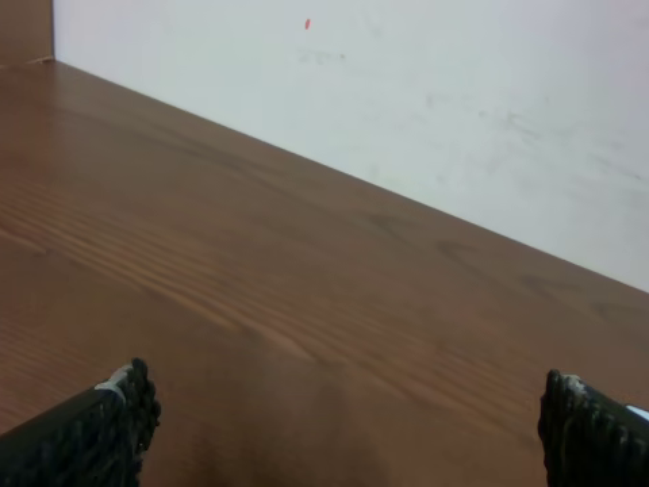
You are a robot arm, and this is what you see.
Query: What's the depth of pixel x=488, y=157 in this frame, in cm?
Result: Close to 56.7 cm.
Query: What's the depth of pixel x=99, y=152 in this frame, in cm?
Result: Close to 48.4 cm.
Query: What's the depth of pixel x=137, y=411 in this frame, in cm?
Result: Close to 9.7 cm.
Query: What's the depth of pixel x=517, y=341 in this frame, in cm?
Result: Close to 41.1 cm.
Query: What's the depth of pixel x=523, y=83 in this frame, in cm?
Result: Close to 51.6 cm.
